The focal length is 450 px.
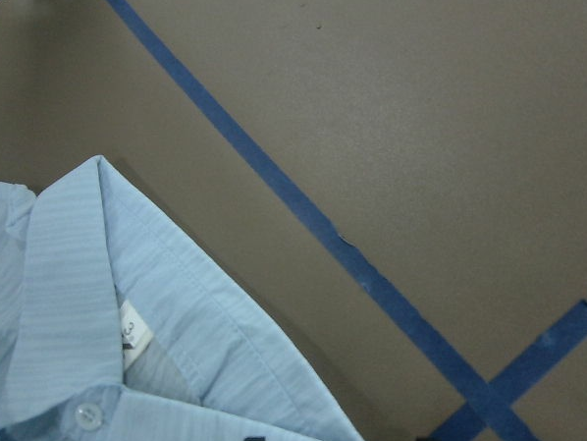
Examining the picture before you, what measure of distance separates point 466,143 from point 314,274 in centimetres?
8.9

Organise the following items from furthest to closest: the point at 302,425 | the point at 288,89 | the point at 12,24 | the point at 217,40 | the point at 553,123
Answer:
the point at 12,24 > the point at 217,40 > the point at 288,89 > the point at 553,123 > the point at 302,425

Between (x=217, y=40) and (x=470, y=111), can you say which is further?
(x=217, y=40)

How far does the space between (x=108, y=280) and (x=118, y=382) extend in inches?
2.00

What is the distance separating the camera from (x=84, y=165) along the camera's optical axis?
248mm

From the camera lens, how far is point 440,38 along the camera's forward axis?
22.5 centimetres

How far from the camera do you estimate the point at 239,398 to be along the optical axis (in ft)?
0.60

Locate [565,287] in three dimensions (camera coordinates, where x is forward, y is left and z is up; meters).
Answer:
(0.167, -0.101, -0.025)

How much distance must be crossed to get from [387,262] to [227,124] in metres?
0.12

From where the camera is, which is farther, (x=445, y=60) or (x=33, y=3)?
(x=33, y=3)

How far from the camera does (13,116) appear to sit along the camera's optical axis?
29.5cm

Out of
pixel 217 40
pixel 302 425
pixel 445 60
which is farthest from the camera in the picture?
pixel 217 40

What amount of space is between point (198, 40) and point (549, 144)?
0.655 feet

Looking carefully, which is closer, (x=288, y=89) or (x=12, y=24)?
(x=288, y=89)

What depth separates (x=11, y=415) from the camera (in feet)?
0.67

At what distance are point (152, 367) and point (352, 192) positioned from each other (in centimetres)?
11.8

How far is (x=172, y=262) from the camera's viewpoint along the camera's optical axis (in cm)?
21.9

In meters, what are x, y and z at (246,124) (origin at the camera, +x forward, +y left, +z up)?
(0.239, 0.025, 0.051)

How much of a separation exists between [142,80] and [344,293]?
18.0 centimetres

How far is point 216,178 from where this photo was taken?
9.13 inches

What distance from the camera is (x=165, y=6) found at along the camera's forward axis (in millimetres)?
292

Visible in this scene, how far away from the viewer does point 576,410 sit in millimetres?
152

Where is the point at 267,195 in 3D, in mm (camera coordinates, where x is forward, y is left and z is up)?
(219, 13, 12)
